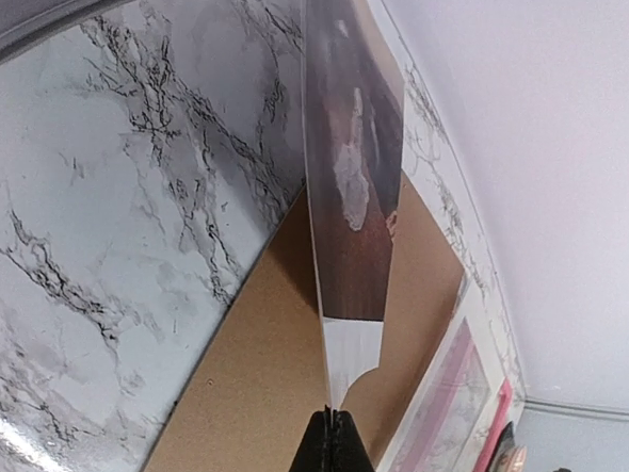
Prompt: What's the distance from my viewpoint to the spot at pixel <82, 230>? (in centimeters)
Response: 18.9 cm

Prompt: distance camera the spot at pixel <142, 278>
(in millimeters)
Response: 214 mm

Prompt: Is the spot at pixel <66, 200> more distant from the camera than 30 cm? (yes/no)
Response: No

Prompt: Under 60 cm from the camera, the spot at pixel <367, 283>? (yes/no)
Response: Yes

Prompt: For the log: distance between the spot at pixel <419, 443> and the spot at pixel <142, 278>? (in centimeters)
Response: 42.0 cm

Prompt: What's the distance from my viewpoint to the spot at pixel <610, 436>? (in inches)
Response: 25.0 in

